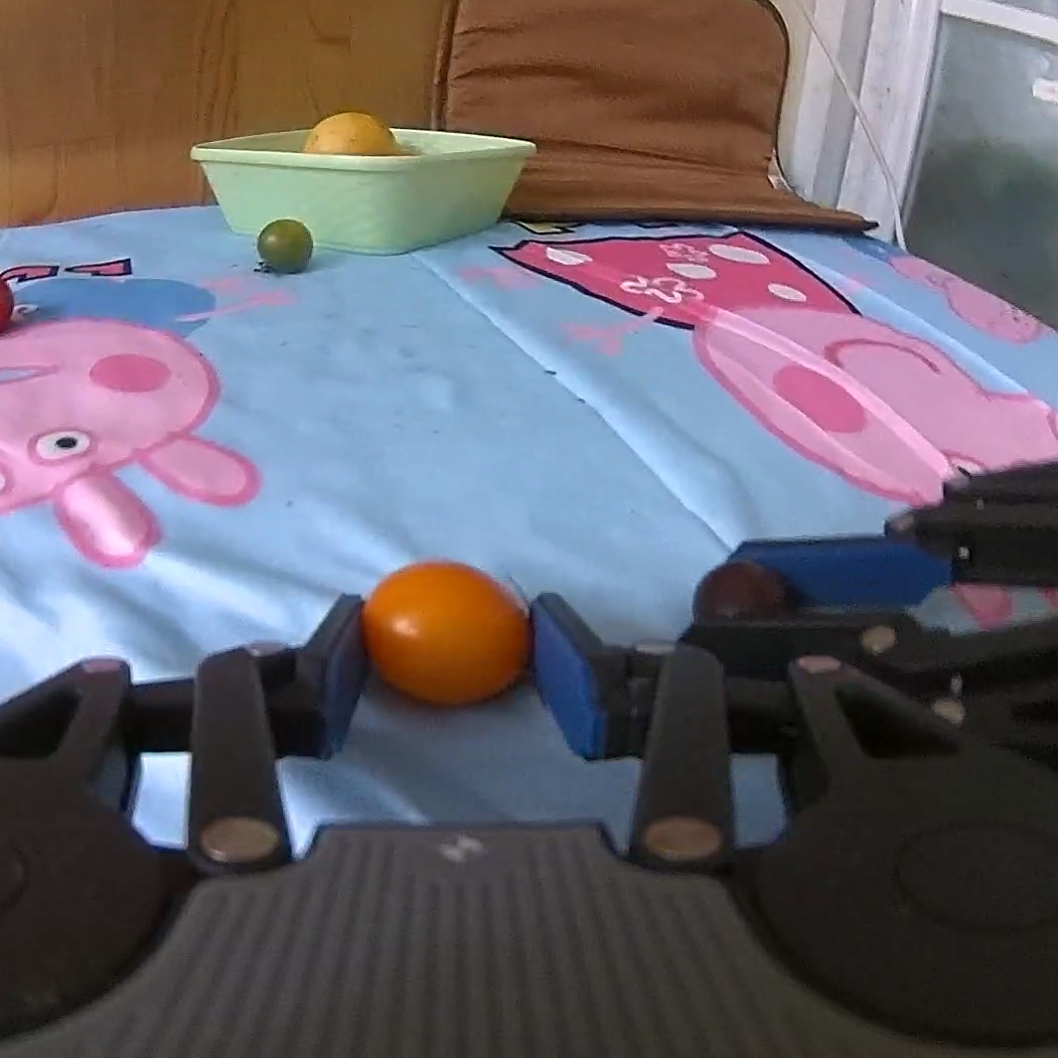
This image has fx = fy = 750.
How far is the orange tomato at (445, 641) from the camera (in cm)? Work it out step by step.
Real size ≈ 2.9 cm
Endpoints: (445, 561), (445, 707)
Apparent size = 707 - 561 = 146 px
Depth = focal length · real size / apparent size = 750 · 2.9 / 146 = 14.9 cm
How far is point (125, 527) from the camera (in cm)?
18.6
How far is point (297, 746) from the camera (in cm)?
10.3
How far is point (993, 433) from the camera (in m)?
0.282
